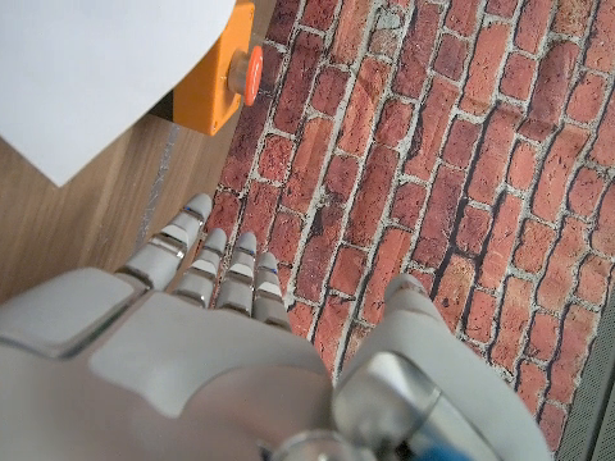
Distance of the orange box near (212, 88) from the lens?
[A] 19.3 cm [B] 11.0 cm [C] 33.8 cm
A

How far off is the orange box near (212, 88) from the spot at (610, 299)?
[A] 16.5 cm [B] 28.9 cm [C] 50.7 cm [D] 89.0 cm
D

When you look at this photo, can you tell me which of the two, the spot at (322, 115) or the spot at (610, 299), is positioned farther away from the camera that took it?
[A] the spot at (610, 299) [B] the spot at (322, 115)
A

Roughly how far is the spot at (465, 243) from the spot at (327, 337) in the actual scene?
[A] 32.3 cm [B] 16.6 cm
A

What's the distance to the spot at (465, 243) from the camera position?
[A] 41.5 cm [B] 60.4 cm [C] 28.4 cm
B

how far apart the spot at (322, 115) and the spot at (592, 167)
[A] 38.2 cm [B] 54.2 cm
B

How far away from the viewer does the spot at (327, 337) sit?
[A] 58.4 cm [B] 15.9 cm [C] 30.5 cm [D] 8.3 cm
A

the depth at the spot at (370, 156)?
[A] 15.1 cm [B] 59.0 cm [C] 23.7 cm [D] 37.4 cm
B

